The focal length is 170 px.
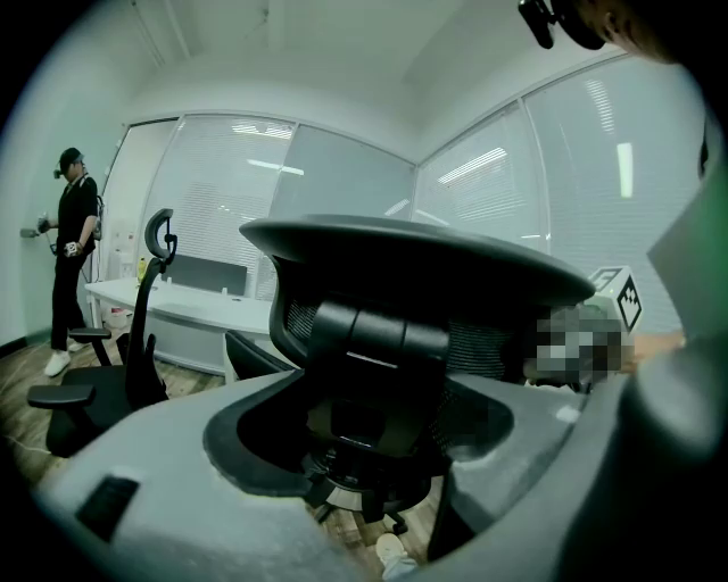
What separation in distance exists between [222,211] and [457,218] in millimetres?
1786

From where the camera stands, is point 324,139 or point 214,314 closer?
point 214,314

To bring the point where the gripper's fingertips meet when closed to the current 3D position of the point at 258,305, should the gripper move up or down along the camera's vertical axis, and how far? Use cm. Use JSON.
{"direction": "down", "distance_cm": 6.9}

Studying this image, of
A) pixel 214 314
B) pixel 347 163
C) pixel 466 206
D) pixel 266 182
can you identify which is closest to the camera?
pixel 214 314

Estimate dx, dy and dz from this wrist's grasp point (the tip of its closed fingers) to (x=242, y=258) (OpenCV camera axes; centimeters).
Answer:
(-96.2, -28.7, 107.0)

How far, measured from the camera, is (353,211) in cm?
143.4

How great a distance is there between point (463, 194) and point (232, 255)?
5.853 ft

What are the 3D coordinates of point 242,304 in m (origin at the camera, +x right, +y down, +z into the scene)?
(-0.844, 0.110, 1.050)

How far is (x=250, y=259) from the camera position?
1.203 m

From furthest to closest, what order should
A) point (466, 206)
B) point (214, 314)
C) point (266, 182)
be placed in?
point (266, 182)
point (466, 206)
point (214, 314)

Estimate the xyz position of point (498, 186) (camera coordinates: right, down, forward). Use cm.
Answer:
(79.1, -59.8, 77.1)

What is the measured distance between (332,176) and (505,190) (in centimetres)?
130.3

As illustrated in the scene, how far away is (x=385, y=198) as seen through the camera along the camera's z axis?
4.977 feet

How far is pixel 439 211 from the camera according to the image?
4.064 ft

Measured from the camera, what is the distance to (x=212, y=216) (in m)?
1.047

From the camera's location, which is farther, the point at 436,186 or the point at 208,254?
the point at 436,186

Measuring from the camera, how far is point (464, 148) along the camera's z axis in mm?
1007

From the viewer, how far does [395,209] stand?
5.139ft

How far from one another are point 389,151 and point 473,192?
1.024m

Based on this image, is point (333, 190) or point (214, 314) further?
point (333, 190)

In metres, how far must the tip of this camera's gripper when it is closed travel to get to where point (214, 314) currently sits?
1.029

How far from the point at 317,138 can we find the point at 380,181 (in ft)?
2.335

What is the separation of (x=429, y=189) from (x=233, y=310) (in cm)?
178.4

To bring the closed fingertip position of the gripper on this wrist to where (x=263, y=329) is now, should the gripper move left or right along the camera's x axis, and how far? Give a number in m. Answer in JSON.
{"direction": "left", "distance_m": 0.502}

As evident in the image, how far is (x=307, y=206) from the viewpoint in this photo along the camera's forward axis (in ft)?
4.271

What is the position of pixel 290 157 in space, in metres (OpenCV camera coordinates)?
(-0.627, -1.119, 1.191)

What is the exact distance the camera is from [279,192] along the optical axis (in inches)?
47.59
